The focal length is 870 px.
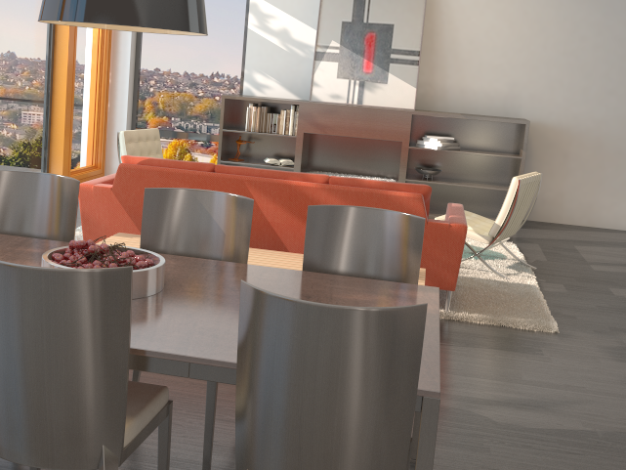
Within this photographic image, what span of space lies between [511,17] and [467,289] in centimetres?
461

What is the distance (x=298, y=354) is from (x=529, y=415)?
2.35 m

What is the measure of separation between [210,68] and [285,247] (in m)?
5.31

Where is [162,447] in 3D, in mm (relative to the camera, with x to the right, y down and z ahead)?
(-487, 684, 2816)

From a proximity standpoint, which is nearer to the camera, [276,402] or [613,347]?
[276,402]

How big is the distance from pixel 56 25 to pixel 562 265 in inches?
224

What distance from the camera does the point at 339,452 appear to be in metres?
2.19

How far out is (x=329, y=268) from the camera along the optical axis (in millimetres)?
3614

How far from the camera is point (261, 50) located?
33.6 feet

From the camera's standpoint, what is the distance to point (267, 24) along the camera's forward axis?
1020cm

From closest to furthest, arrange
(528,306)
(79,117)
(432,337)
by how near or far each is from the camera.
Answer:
(432,337) → (528,306) → (79,117)

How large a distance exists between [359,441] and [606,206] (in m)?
8.51

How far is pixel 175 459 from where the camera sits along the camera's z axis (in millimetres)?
3341

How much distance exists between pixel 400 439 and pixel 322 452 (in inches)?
8.0

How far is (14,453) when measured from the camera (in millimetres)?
2360

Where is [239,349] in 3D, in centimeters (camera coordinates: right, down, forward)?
(-19, 30, 226)

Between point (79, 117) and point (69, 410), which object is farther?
point (79, 117)

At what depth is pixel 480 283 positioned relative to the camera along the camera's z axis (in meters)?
6.56

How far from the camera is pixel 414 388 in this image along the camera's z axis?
2215 mm

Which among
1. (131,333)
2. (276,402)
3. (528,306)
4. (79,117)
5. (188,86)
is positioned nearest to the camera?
(276,402)

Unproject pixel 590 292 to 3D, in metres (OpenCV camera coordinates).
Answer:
(2.12, 0.44, 6.80)

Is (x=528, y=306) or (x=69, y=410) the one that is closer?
(x=69, y=410)

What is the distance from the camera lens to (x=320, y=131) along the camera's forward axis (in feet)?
31.6
